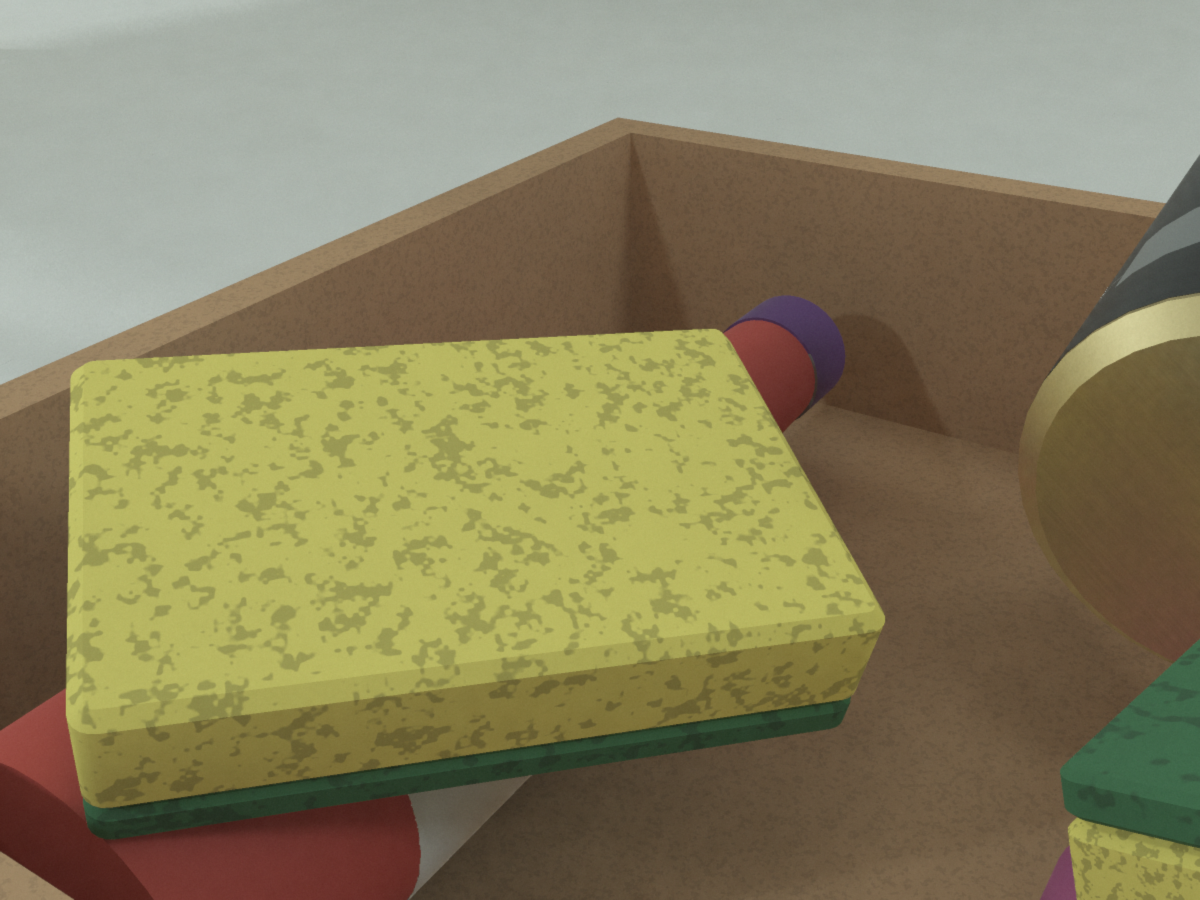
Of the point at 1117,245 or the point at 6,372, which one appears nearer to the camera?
the point at 1117,245

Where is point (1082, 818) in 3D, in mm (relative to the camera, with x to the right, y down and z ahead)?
(51, 39, 140)

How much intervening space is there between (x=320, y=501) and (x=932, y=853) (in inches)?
5.13

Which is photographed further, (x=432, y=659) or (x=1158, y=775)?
(x=432, y=659)

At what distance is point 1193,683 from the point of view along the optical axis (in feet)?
0.50

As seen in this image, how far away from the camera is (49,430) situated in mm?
245

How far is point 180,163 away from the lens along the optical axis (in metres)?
0.63

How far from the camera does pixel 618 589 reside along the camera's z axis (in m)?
0.18

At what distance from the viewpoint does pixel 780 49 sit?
2.671ft

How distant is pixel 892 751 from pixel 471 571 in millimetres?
120

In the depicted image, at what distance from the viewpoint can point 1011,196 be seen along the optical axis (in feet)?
1.09

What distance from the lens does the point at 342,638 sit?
0.542ft

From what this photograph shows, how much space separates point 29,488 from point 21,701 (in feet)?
0.14

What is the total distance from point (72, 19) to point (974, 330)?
79.9cm

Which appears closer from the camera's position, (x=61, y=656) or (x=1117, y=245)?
(x=61, y=656)

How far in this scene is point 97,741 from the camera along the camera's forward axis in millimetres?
153

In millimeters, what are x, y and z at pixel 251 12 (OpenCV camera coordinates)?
(-250, -314, 947)

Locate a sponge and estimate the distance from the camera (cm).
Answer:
(436, 572), 17.6 cm
